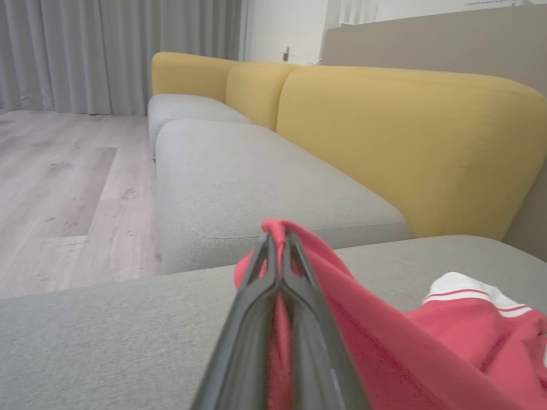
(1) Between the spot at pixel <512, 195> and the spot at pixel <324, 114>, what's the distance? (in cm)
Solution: Estimated: 69.4 centimeters.
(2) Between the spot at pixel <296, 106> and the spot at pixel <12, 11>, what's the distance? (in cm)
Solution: Estimated: 314.2 centimeters.
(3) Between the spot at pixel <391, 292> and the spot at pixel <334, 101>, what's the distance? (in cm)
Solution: Estimated: 91.2 centimeters.
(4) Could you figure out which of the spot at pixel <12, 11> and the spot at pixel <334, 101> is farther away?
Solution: I'd go with the spot at pixel <12, 11>.
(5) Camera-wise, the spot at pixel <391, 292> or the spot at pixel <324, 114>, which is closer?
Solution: I'd say the spot at pixel <391, 292>.
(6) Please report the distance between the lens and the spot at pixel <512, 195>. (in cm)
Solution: 72.1 centimeters or so.
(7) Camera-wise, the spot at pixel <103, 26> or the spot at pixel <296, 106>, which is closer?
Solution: The spot at pixel <296, 106> is closest.
